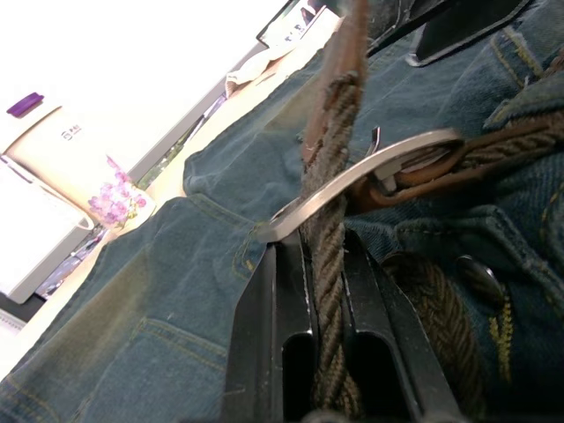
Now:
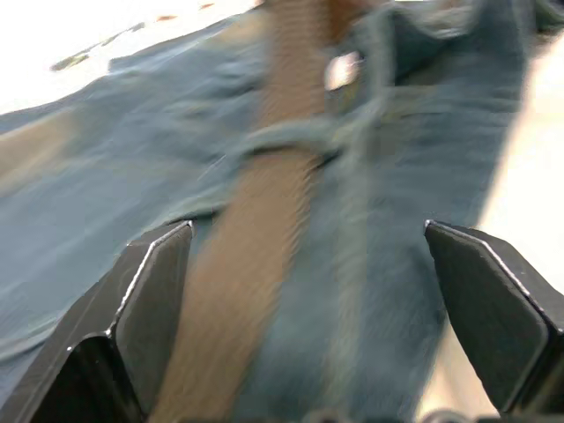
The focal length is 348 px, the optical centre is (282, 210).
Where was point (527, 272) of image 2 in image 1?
on the gripper
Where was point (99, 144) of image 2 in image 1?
[166, 294]
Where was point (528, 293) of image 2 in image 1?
on the gripper
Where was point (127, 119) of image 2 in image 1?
[191, 256]
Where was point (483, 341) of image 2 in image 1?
on the gripper
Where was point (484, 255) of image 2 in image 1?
on the gripper
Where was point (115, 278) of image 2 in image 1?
on the gripper
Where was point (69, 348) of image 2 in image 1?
on the gripper
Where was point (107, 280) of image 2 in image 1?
on the gripper
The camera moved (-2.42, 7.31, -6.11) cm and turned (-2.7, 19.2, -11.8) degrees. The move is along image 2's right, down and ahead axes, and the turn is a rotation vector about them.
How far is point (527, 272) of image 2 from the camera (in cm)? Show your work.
Match in image 1: it moves with the camera, so can't triangulate
Depth ≈ 6.6 cm
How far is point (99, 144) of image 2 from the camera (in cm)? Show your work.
Match in image 1: (166, 294)
Lens distortion: small
Without the rotation = (166, 294) rotated by (2.7, -19.2, 11.8) degrees = (-1, 248)
Disparity in y = 248 - 144 = 104 px
Pixels from centre = 248 - 210 = 38 px
Depth = (focal length × move down - pixels from centre × move ahead) / disparity = (348 × 7.31 - 38 × (-6.11)) / 104 = (2543.88 - (-232.18)) / 104 = 2776.06 / 104 = 26.7 cm
